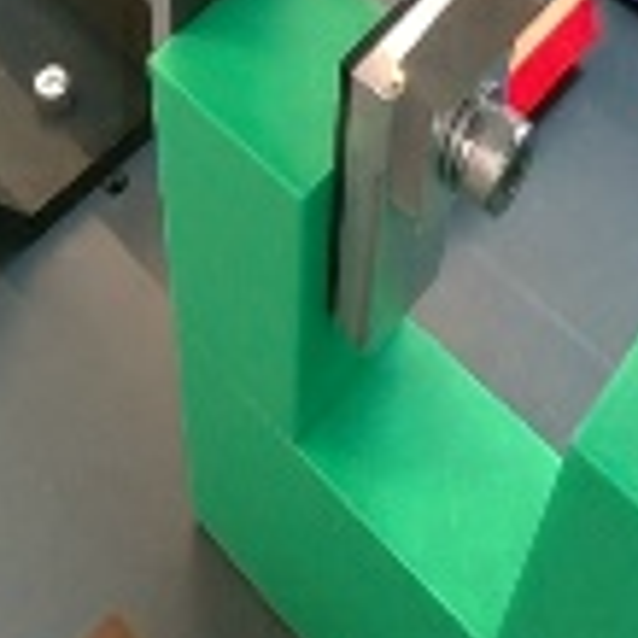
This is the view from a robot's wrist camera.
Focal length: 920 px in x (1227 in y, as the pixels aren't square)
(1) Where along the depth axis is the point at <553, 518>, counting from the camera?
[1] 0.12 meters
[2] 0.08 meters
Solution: 1
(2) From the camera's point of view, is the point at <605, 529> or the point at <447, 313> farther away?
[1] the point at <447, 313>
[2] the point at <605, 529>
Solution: 1
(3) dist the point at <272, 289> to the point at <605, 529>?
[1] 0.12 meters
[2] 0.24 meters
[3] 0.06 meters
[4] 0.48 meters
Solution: 3
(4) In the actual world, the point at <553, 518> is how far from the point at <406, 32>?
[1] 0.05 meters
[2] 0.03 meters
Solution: 1
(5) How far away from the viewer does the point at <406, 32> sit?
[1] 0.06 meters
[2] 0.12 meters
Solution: 2
